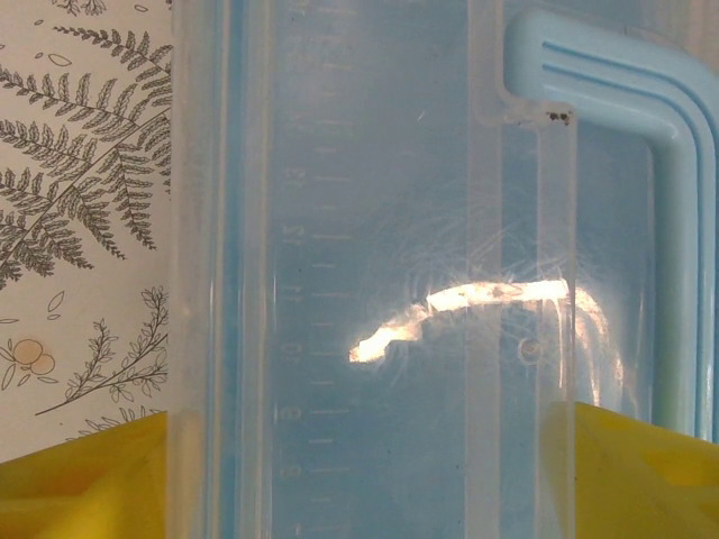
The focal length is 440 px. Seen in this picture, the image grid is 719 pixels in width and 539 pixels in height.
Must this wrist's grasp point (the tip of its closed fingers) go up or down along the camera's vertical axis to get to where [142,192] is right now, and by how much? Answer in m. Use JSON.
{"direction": "up", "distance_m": 0.067}

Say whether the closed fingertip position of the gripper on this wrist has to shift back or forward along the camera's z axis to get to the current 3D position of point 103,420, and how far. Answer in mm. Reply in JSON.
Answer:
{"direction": "forward", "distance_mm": 86}

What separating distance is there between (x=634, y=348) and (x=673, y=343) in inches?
0.83

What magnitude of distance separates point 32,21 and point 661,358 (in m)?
0.346

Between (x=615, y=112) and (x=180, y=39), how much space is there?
228 millimetres

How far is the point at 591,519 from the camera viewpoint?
75 mm

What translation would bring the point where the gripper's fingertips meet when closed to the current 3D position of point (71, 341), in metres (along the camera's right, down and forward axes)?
(-0.121, -0.005, 0.083)

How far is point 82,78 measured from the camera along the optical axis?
0.179 m

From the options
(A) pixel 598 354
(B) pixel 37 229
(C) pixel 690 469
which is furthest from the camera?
(A) pixel 598 354

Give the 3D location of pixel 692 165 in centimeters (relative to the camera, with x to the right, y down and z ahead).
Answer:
(19.1, -6.1, 25.1)

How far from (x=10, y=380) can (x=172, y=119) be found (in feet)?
0.404

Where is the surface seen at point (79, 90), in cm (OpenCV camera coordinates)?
(-11.8, -7.4, 17.9)

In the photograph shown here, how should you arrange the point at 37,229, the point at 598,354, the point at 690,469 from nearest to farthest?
the point at 690,469 < the point at 37,229 < the point at 598,354

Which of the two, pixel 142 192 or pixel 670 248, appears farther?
pixel 670 248

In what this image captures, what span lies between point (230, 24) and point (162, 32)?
2.9 cm

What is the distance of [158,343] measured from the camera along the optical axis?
0.185 m

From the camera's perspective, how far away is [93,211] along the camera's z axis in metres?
0.180

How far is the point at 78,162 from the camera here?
0.178m

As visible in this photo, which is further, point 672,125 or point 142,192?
point 672,125

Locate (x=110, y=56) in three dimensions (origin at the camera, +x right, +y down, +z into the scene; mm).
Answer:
(-106, -90, 182)

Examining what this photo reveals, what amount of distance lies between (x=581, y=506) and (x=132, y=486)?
0.254ft

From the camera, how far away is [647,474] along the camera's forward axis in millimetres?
64

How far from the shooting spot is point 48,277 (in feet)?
0.574

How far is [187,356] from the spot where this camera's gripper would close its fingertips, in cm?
11.7

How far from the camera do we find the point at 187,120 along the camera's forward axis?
0.615 feet

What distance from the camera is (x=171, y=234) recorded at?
0.185 metres
